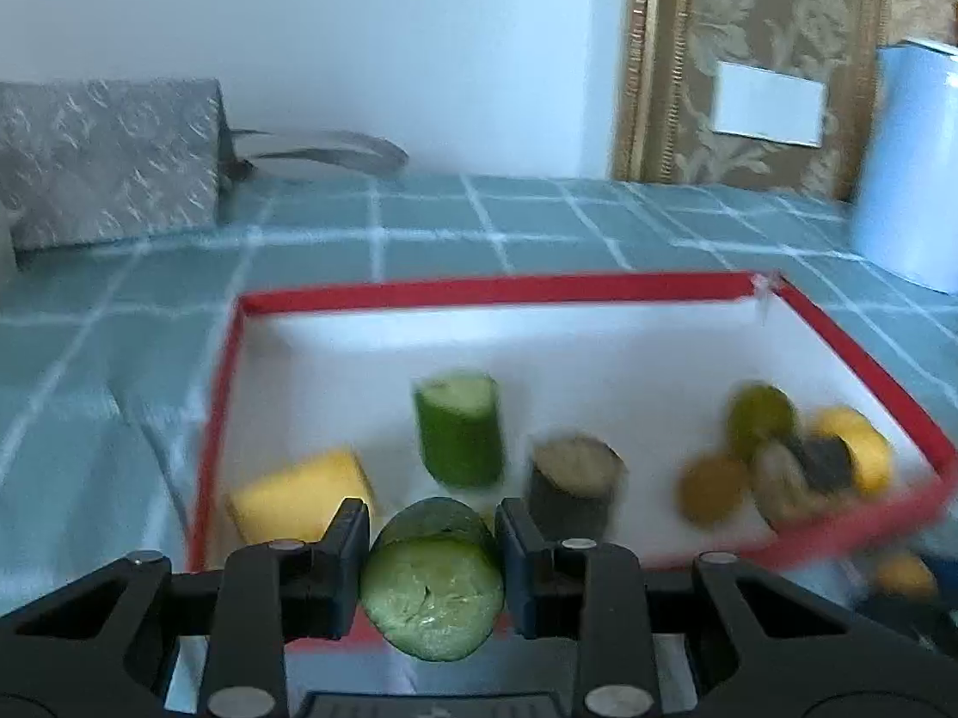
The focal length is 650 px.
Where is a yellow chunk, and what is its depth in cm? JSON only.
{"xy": [305, 498], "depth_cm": 20.8}
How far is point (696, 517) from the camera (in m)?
0.228
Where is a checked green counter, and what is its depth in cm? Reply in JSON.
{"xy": [52, 390], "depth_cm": 29.2}
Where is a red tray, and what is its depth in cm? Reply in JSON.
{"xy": [667, 354], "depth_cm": 33.8}
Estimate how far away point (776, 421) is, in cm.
25.0
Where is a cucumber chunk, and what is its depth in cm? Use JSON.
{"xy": [434, 584], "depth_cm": 12.3}
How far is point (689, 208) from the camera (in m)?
0.592
